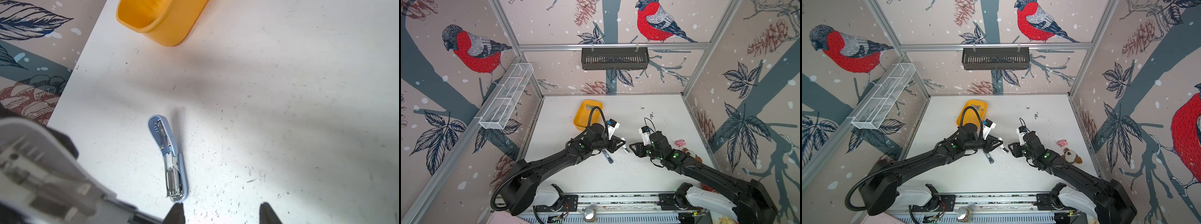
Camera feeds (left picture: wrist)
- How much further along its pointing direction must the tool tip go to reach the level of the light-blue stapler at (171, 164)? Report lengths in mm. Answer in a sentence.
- Only counting the approach direction, the light-blue stapler at (171, 164) is forward of the fingertip plane by 127 mm.
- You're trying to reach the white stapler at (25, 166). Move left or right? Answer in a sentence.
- For alignment with the white stapler at (25, 166), the direction of travel is left.
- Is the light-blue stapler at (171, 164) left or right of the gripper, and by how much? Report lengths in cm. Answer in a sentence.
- Laterally, the light-blue stapler at (171, 164) lies away from the gripper tips by 7 cm to the left.
